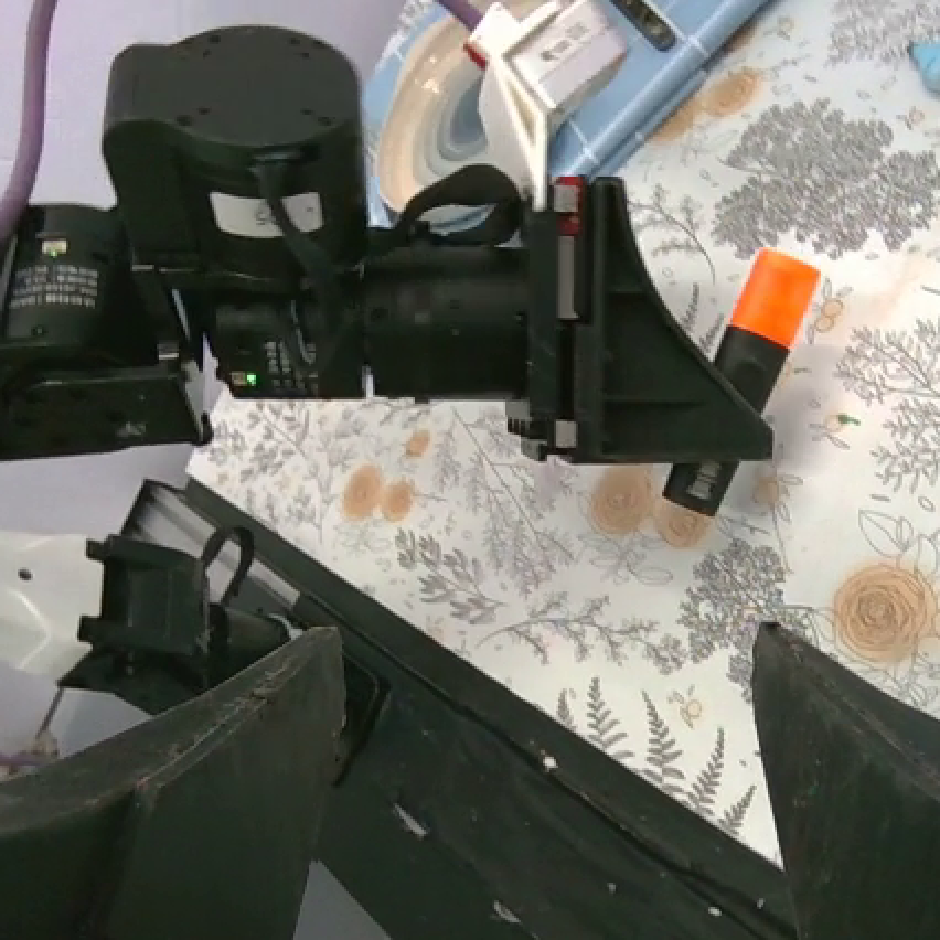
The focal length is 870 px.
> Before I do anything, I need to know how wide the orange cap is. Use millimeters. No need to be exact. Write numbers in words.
Twenty-seven millimetres.
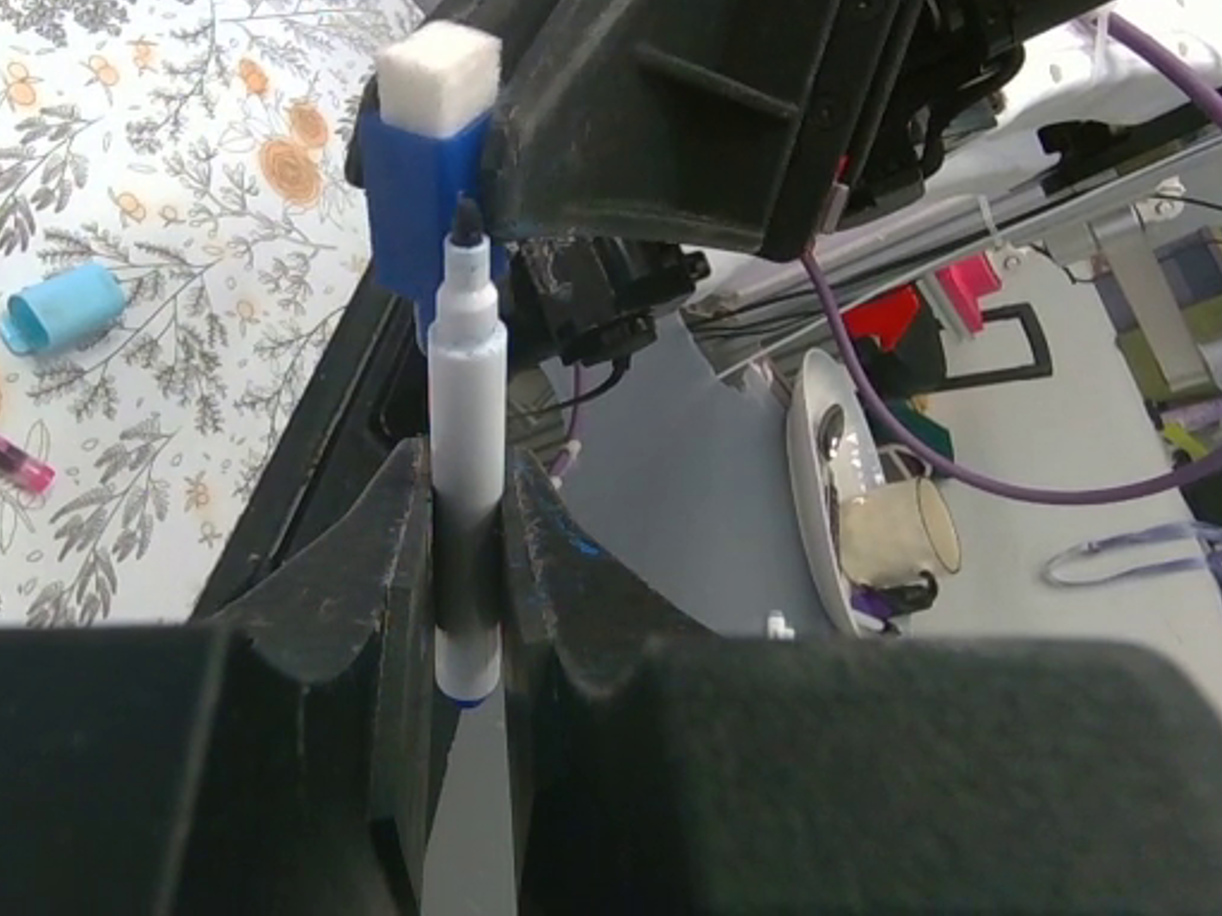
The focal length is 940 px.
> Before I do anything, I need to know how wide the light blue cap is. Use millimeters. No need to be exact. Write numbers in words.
Twenty-four millimetres.
